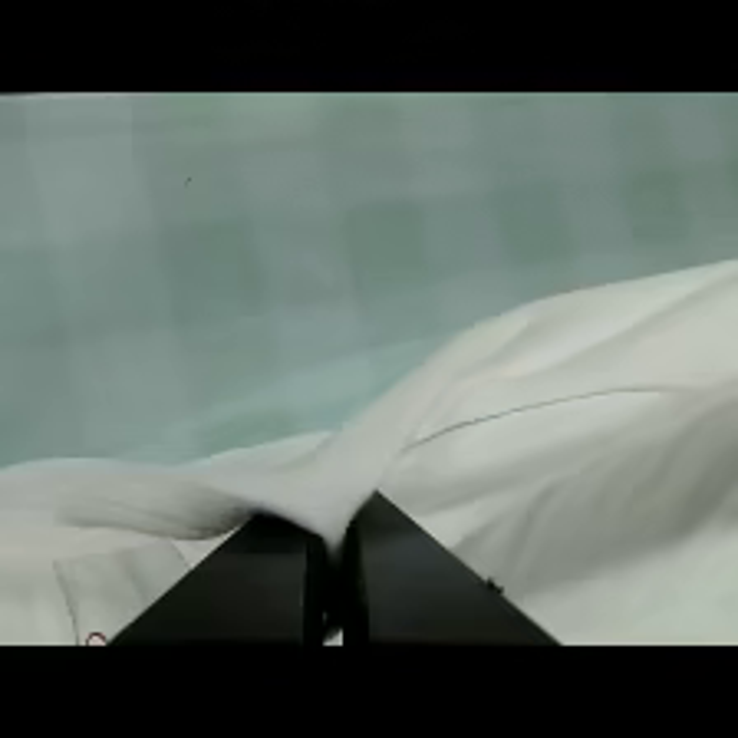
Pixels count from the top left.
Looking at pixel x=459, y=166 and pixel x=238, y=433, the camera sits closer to pixel x=238, y=433.
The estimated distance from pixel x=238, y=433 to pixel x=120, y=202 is 3.9in.
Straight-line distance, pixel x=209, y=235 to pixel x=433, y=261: 3.9in.
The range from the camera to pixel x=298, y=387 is 12.5in.
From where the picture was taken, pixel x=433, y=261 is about 13.6in away.
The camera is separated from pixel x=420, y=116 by 13.9in.
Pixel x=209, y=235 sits 12.3in from the camera.
